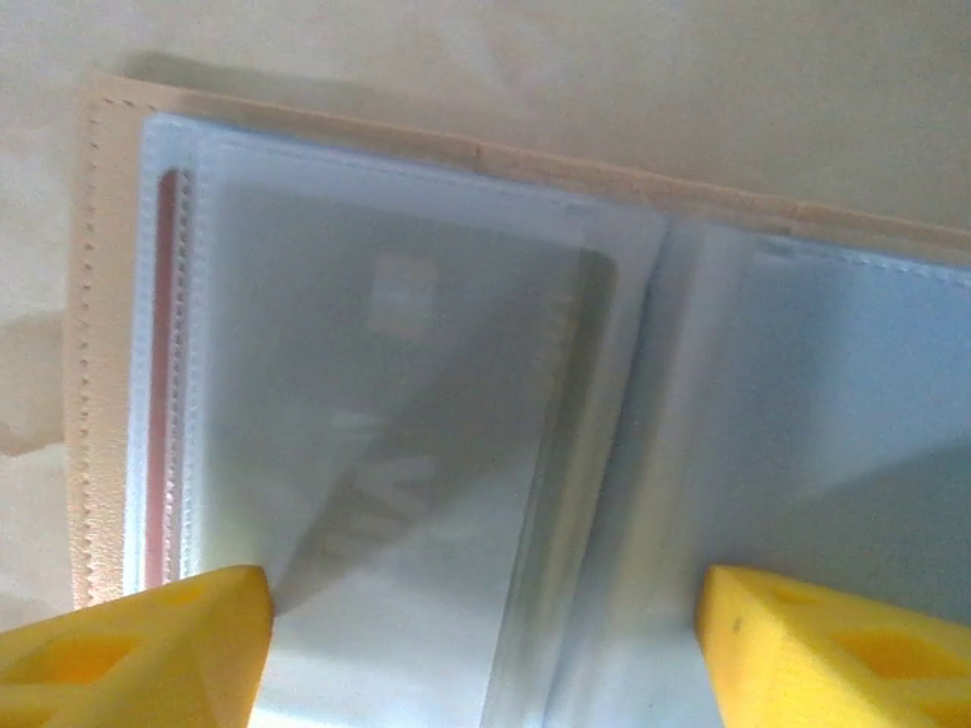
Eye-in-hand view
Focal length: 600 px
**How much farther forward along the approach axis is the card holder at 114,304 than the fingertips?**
0.025 m

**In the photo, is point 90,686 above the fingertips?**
no

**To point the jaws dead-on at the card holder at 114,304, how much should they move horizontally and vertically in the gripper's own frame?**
0.062 m left, 0.040 m up

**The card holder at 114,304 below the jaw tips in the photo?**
no

